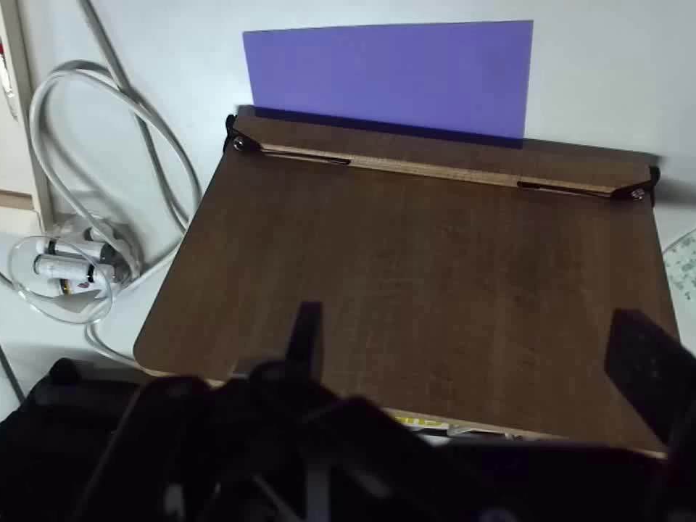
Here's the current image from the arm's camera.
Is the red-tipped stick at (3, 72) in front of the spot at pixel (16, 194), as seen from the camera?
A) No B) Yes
B)
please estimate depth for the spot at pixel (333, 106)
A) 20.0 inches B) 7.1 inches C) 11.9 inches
A)
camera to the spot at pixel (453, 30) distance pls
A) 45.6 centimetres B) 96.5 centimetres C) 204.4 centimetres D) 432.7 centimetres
A)
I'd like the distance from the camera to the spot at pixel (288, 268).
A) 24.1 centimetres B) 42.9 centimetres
B)
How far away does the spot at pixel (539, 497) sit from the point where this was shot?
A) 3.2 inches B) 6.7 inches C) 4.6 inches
A)
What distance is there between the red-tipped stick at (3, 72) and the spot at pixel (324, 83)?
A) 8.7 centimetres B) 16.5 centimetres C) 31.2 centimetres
C)
